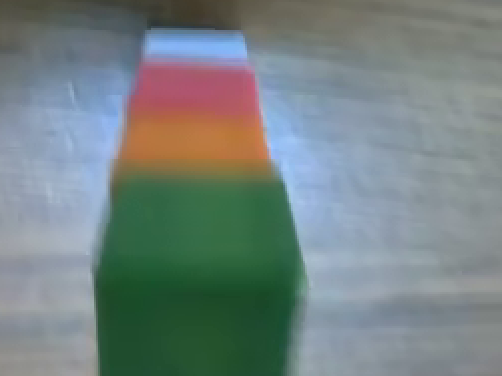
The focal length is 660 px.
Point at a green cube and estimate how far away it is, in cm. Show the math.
Location: (197, 286)
Edge pixels: (95, 287), (300, 289)
Apparent span = √((300 − 95)² + (289 − 287)²) = 205 px
True span ≈ 2.5 cm
Depth = focal length × true span ÷ apparent span = 660 × 2.5 ÷ 205 = 8.0 cm
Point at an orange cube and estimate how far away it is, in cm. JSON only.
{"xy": [193, 141], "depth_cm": 10.8}
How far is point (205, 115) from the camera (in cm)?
11.8
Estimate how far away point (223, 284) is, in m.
0.081
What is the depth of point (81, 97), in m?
0.180
